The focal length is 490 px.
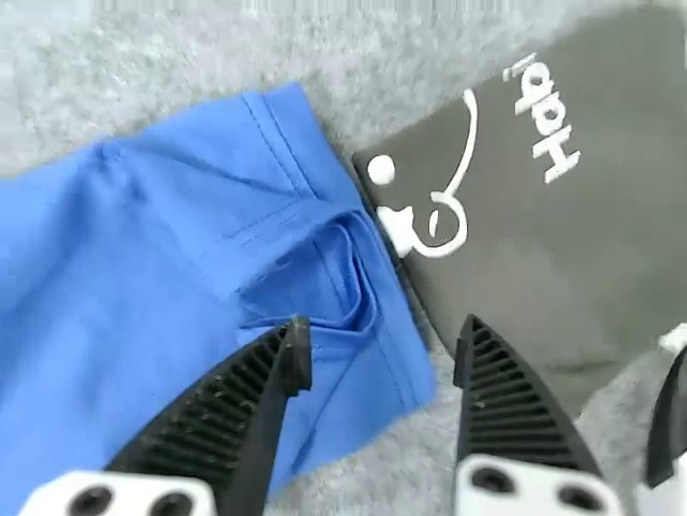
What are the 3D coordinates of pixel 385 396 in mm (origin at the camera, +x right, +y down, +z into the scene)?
(26, 68, 230)

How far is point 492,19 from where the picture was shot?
25.0 centimetres

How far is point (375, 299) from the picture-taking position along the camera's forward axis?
22.2 centimetres

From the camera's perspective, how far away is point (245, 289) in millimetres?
209

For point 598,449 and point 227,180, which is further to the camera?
point 598,449

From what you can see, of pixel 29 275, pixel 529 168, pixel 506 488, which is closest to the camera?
pixel 506 488

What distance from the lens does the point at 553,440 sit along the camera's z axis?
0.090 metres

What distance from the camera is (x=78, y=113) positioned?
0.684 ft

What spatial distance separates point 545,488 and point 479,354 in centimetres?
4.6

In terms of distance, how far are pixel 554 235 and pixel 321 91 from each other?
132 mm

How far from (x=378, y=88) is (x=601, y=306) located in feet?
0.500

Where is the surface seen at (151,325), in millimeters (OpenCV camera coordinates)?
(-77, 32, 211)

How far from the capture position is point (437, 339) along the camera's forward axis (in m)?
0.241

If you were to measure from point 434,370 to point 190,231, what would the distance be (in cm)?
13.3

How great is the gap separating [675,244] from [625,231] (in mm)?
29

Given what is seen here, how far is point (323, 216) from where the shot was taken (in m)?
0.213

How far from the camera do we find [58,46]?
20.7 centimetres

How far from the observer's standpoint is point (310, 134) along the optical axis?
0.735 ft

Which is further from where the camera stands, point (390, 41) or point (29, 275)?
point (390, 41)

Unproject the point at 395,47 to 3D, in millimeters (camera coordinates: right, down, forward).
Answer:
(32, -99, 239)

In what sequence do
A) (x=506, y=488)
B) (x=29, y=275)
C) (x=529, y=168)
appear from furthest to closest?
(x=529, y=168) → (x=29, y=275) → (x=506, y=488)

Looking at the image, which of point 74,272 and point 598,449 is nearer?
point 74,272

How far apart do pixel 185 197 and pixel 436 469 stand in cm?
17.7
